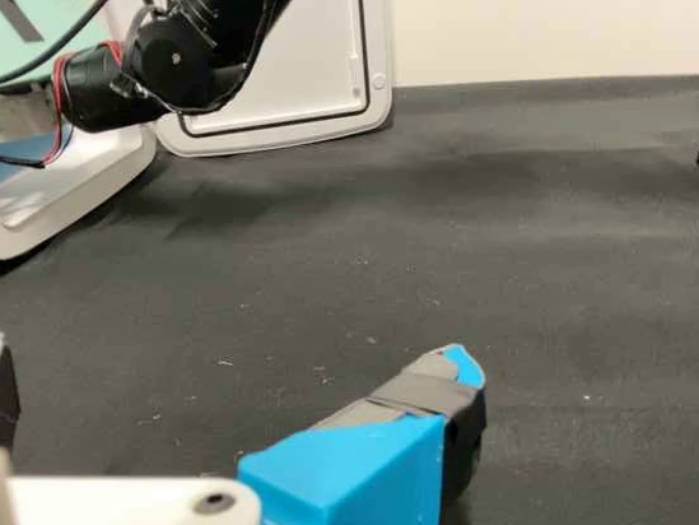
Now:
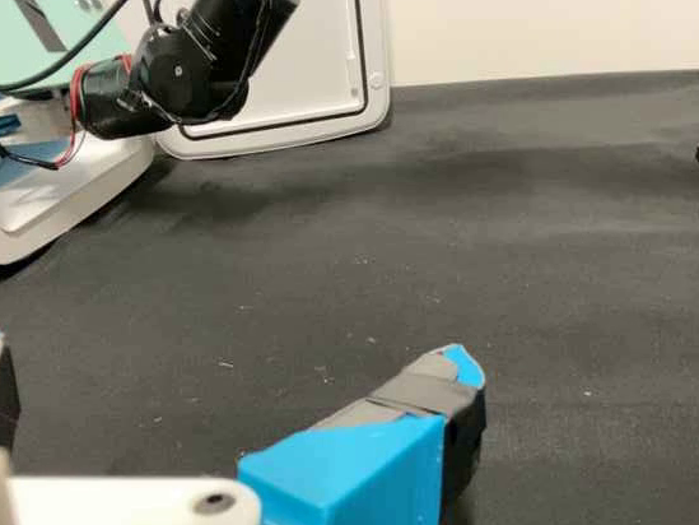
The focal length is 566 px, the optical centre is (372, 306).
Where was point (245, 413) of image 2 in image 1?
[244, 412]
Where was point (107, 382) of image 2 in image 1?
[106, 379]
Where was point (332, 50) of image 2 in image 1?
[335, 49]
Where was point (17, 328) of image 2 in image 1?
[15, 326]
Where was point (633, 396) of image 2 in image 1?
[631, 401]
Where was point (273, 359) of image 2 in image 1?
[272, 359]
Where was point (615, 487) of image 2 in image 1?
[613, 491]
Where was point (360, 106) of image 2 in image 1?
[362, 106]
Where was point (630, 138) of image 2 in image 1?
[632, 142]
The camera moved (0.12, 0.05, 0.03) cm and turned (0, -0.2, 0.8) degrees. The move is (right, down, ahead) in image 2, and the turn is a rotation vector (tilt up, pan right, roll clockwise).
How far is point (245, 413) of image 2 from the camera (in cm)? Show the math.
In image 1: (244, 412)
Lens distortion: small
With the camera's turn undone = (244, 412) rotated by (0, 0.2, -0.8) degrees = (248, 414)
Disparity in x = 248 - 245 = 3 px, too small to triangulate
Estimated depth ~ 28.7 cm
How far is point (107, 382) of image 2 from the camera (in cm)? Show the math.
In image 1: (106, 379)
Lens distortion: small
With the camera's turn undone = (106, 379) rotated by (0, 0.2, -0.8) degrees = (109, 383)
Disparity in x = 109 - 107 = 2 px, too small to triangulate
Estimated depth ~ 32.0 cm
